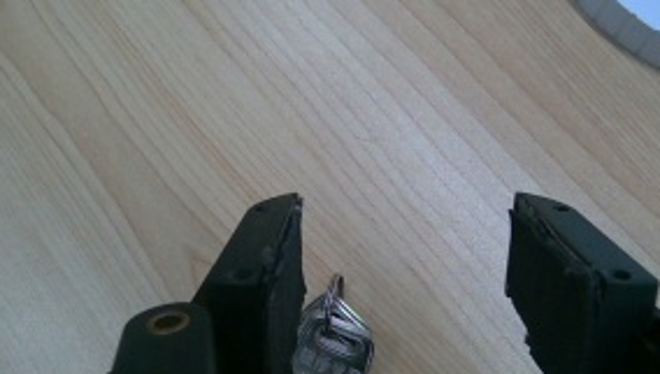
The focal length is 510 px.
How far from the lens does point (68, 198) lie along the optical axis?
0.19m

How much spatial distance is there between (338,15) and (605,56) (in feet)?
0.34

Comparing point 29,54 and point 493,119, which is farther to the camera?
point 29,54

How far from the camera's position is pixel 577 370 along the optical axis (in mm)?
72

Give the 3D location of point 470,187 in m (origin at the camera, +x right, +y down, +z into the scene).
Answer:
(0.050, 0.000, 0.177)

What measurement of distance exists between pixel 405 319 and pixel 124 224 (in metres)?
0.11

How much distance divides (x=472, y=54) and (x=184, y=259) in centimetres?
13.0

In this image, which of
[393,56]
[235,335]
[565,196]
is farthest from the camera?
[393,56]

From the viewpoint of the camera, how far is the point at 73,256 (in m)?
0.19

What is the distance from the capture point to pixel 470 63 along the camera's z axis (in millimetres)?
188

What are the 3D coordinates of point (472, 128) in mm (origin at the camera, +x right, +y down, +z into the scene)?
(52, -21, 182)

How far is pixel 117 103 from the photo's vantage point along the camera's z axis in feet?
0.66

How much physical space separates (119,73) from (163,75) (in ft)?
0.06

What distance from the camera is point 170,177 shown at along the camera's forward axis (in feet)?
0.63

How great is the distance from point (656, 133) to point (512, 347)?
9.3cm

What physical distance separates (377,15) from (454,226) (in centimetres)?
8.7

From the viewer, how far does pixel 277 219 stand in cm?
9.3

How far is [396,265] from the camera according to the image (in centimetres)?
17.4

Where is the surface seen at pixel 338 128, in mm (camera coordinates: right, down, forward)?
(3, -21, 188)

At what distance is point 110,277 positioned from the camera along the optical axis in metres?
0.18

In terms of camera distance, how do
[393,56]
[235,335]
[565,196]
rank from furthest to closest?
[393,56], [565,196], [235,335]

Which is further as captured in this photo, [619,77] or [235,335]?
[619,77]

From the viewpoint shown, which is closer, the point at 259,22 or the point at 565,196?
the point at 565,196
